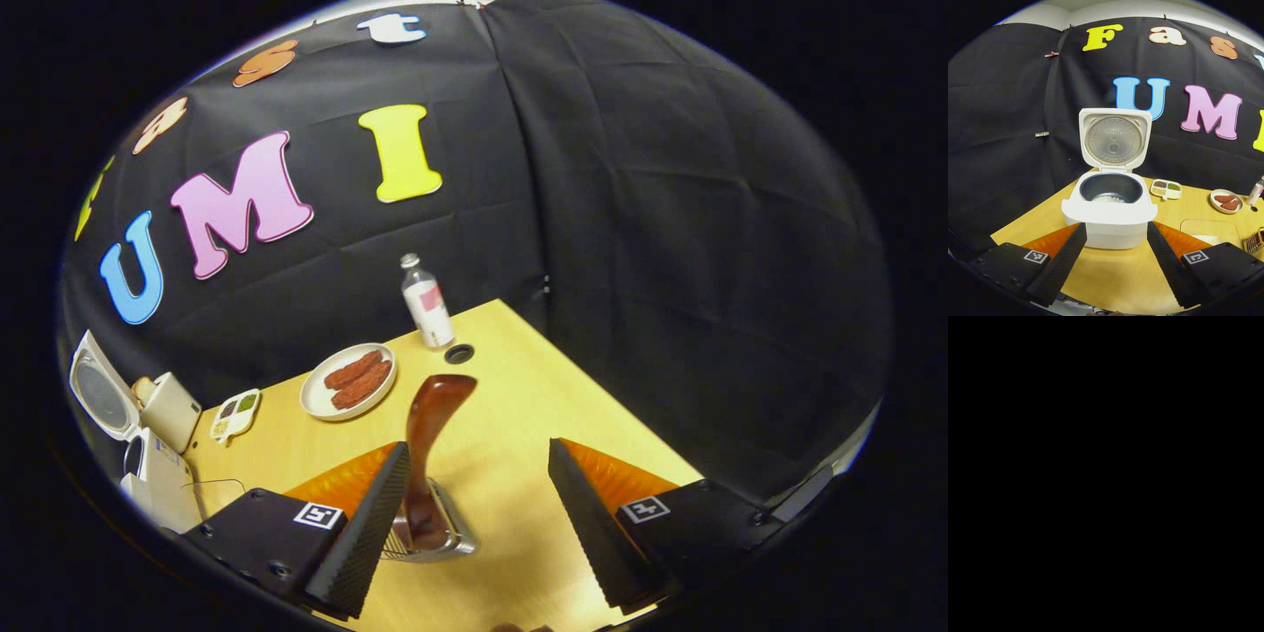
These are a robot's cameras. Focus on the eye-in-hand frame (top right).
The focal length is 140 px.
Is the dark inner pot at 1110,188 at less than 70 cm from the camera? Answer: Yes
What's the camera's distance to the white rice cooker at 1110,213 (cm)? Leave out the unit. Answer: 27.6
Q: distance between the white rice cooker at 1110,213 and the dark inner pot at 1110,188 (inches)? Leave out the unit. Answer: 10.0
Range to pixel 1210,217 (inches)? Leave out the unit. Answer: 16.9
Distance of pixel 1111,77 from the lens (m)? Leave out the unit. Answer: 0.713
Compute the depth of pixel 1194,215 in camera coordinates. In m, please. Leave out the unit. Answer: 0.461
